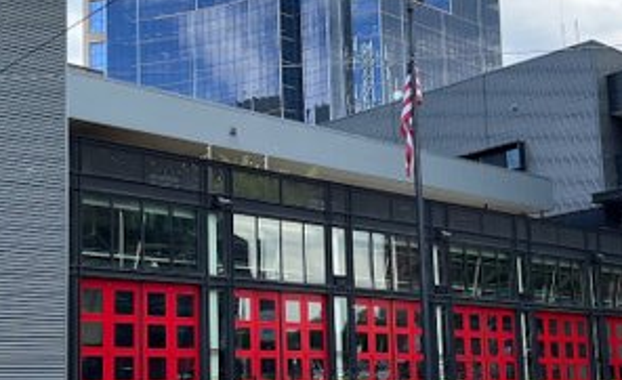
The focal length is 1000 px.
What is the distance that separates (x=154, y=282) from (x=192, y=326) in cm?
185

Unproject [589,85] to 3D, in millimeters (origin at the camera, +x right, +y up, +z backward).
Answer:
(15757, 5940, -55938)

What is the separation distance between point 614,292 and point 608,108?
49.2ft

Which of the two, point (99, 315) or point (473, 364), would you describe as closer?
point (99, 315)

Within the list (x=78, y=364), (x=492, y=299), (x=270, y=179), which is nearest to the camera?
(x=78, y=364)

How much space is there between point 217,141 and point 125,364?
481 inches

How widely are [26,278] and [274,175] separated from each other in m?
9.42

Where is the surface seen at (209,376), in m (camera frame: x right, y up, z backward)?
(-3.08, -5.67, -30.07)

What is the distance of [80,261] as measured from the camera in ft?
92.1

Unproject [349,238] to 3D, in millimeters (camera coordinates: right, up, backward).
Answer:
(1371, -1705, -34878)

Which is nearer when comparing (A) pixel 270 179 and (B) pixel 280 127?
(A) pixel 270 179

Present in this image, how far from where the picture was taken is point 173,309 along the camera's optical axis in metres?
29.6

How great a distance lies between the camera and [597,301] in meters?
43.9

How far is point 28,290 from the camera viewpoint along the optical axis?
88.1 ft

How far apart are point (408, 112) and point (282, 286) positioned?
48.2 feet

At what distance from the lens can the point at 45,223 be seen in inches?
1085

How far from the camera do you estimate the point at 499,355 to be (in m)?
39.0

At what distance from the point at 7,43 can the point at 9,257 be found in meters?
5.95

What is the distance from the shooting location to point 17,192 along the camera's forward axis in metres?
27.3

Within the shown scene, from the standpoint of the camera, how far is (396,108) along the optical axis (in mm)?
65287

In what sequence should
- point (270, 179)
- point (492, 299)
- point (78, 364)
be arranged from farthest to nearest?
1. point (492, 299)
2. point (270, 179)
3. point (78, 364)

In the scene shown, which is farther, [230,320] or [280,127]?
[280,127]

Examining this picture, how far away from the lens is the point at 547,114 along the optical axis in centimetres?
5797
